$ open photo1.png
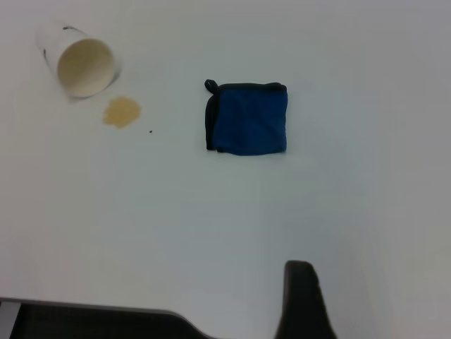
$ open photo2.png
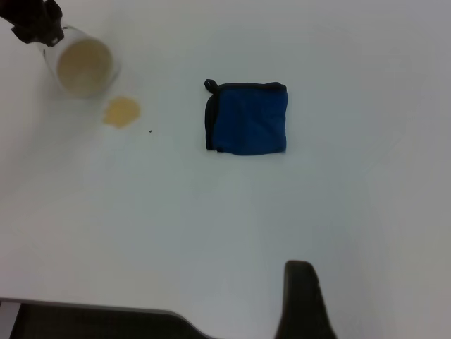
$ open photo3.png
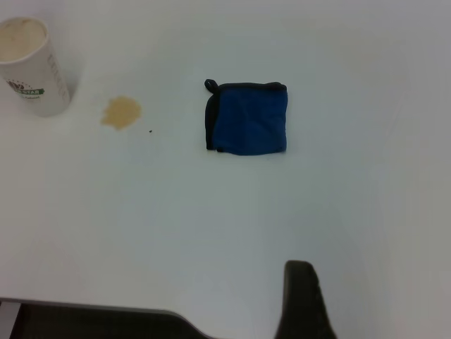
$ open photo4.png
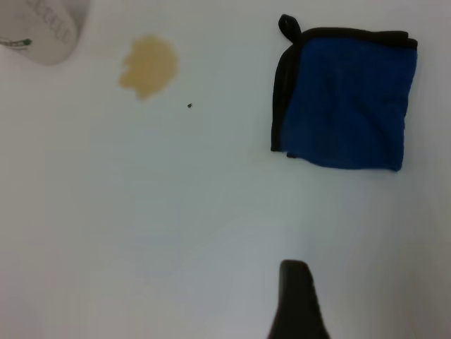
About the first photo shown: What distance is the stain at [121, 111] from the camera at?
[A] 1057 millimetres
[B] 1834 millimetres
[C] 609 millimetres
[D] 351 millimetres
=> C
